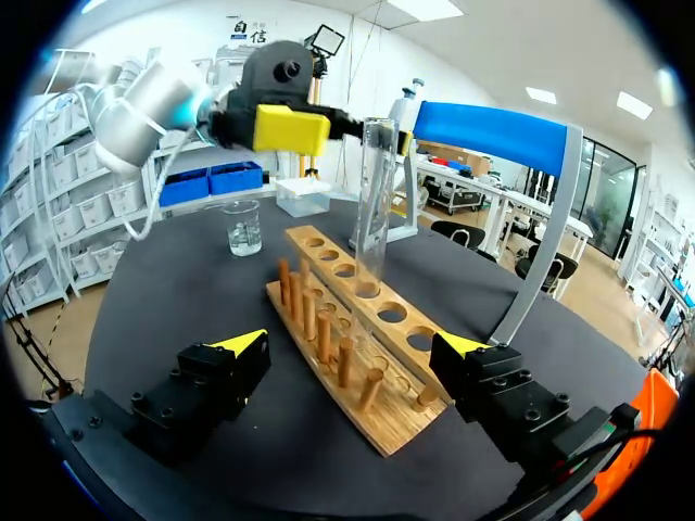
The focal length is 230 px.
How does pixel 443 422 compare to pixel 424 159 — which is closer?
pixel 443 422

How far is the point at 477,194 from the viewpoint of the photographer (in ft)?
10.751

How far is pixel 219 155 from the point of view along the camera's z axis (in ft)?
5.888

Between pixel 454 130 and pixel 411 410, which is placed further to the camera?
pixel 454 130

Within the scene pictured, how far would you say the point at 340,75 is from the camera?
2013 mm

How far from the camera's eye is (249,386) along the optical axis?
0.078 meters

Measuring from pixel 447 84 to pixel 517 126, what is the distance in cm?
419.6

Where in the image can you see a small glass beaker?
[241,228]

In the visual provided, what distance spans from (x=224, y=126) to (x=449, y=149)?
3.337 metres

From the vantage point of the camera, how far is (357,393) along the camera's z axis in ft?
0.547

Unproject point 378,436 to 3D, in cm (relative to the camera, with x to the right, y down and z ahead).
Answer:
(2.0, 13.9, 13.1)

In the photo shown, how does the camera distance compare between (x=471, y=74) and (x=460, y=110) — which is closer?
(x=460, y=110)

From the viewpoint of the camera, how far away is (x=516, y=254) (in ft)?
7.344

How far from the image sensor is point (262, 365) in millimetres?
95

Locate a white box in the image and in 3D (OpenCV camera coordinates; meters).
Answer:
(302, 195), at (-0.114, -0.132, 0.507)

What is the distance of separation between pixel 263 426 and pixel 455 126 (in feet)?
1.295

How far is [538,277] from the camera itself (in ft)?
0.595

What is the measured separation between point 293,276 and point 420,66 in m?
3.820

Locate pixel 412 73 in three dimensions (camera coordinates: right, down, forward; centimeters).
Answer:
(87.2, -262.4, 249.2)
